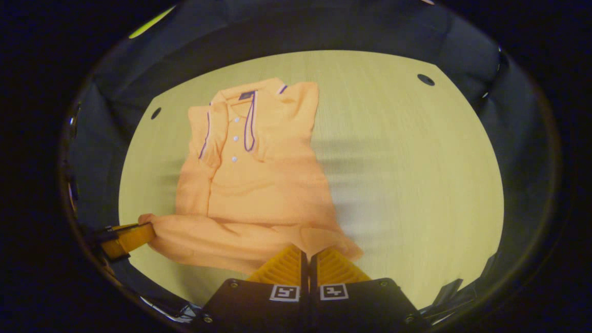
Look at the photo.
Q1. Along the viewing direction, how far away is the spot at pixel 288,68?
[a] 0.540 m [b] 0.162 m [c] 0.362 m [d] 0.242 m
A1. [c]

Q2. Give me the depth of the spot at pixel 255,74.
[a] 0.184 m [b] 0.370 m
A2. [b]

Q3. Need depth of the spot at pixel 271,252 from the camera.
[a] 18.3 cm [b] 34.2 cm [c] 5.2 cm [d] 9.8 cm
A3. [a]

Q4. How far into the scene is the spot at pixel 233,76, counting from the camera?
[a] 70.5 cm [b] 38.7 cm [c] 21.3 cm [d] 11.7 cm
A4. [b]

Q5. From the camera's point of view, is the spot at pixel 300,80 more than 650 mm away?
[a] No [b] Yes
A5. [a]

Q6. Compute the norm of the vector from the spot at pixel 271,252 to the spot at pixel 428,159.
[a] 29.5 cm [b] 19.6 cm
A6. [a]

